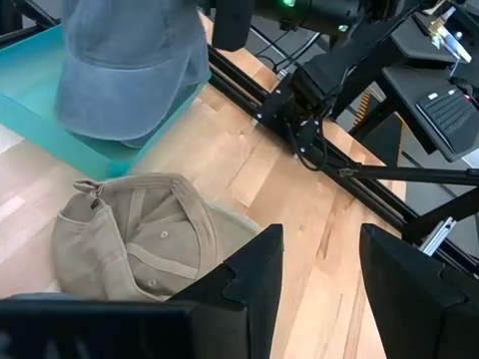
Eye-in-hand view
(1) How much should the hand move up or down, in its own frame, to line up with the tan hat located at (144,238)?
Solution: Down: 5.5 in
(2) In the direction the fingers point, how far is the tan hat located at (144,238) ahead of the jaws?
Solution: Around 9.6 in
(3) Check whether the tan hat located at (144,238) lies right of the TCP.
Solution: No
